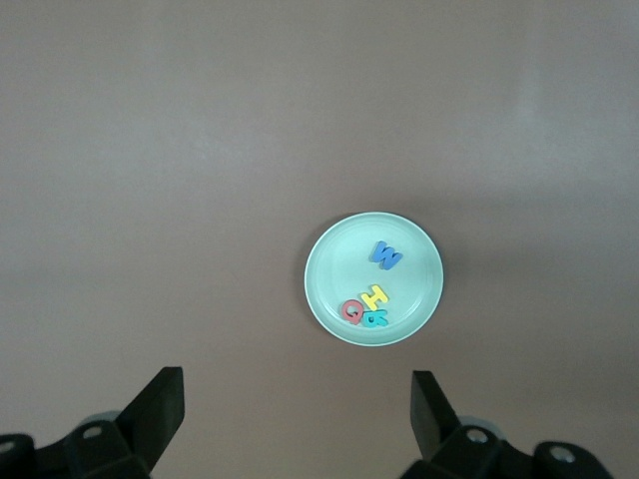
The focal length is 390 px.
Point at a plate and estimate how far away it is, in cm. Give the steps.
Location: (373, 274)
Edges: (305, 278), (442, 278)
Span in the image = 442 − 305 = 137 px
Physical span ≈ 20.0 cm
Depth = focal length × physical span ÷ span in the image = 390 × 20.0 ÷ 137 = 56.9 cm
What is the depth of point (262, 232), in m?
0.57
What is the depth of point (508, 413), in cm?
62.8
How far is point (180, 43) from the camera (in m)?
0.52
